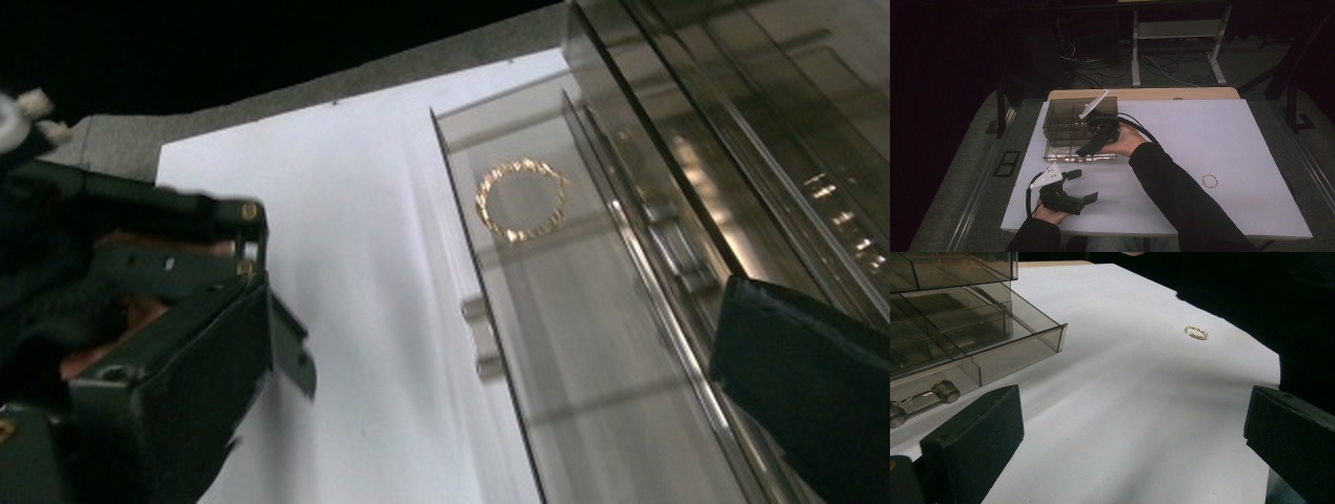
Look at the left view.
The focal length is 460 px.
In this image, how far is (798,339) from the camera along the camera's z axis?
0.230 feet

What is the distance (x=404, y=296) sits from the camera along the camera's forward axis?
0.816 feet

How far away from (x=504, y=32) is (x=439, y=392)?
3.844 feet

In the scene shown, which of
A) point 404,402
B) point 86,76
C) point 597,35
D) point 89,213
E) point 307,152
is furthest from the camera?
point 86,76

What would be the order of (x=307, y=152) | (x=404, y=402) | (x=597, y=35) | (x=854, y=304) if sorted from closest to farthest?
(x=854, y=304) < (x=597, y=35) < (x=404, y=402) < (x=307, y=152)

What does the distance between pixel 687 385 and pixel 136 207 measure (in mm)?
231

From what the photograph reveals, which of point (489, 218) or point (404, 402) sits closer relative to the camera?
point (404, 402)

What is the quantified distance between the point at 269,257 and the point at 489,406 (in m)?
0.154

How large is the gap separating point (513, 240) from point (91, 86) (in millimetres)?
1273

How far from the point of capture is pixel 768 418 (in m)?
0.077

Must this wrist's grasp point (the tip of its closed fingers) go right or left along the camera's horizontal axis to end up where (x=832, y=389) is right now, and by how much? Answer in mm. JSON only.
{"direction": "right", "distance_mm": 47}

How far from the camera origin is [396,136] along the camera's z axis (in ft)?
0.987

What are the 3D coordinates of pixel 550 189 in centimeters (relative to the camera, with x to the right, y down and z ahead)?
(6.2, -3.6, 26.6)

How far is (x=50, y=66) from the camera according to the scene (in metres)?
1.024

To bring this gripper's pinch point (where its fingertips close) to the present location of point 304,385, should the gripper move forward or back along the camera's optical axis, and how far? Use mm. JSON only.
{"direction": "forward", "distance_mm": 35}

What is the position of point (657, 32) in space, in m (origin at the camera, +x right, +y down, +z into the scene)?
(0.079, -0.081, 0.168)

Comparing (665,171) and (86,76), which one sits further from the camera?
(86,76)

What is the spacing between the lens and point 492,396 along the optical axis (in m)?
0.218

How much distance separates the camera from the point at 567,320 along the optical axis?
0.753 ft

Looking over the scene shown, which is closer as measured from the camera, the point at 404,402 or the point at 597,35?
the point at 597,35

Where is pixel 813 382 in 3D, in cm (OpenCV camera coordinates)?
(5.6, 2.0, 6.8)

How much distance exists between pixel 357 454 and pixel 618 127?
0.603 ft

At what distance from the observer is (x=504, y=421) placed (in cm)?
21.2

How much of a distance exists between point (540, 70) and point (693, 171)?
19.4 cm

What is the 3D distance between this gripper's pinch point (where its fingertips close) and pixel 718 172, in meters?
0.089

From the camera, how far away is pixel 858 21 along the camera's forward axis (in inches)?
8.54

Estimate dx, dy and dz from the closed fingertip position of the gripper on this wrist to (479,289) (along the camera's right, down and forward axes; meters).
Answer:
(0.010, 0.013, 0.130)
